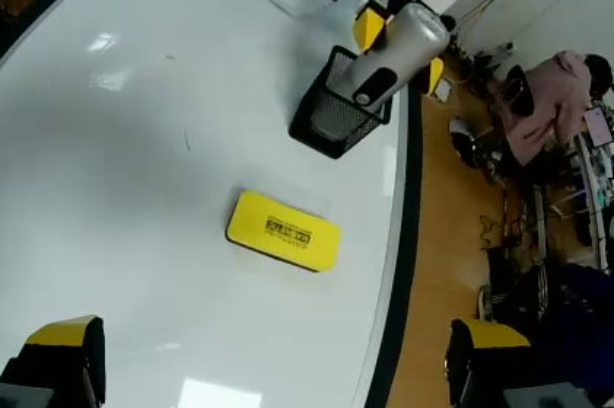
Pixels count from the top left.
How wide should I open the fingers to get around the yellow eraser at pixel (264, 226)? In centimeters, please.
5.2 cm
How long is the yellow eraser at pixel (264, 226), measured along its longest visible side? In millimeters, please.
109 mm
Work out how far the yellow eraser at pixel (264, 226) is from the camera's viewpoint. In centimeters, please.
29.3 cm
